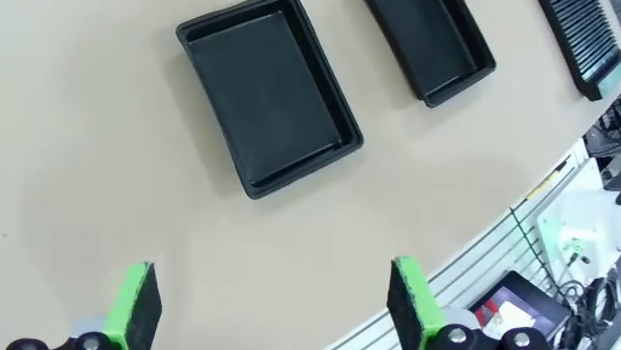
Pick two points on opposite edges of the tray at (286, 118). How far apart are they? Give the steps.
True size ≈ 19.0 cm
Edges: (235, 6), (308, 174)
Size in pixels = √((308 - 235)² + (174 - 6)²) = 183 px
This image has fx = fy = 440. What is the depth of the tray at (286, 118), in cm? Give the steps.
Distance = focal length × true size / size in pixels = 440 × 19.0 / 183 = 45.7 cm
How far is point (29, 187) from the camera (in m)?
0.389
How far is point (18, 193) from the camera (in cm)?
38.6
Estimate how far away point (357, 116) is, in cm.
49.4
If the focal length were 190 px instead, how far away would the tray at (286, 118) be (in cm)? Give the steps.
Distance = focal length × true size / size in pixels = 190 × 19.0 / 183 = 19.7 cm
